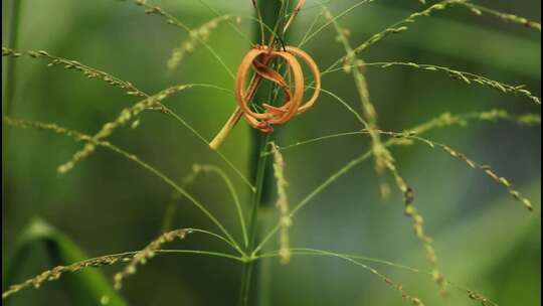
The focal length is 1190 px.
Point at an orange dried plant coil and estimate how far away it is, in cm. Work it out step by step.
Pixel: (270, 74)
Endpoints: (248, 122), (302, 50)
Size in the image = sqrt((302 - 248)**2 + (122 - 50)**2) = 90 px
Real size ~ 2.4 cm
Distance from the camera = focal length * real size / size in the image = 1190 * 2.4 / 90 = 31.7 cm
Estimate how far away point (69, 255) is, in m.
0.414
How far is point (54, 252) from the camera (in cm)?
42.0
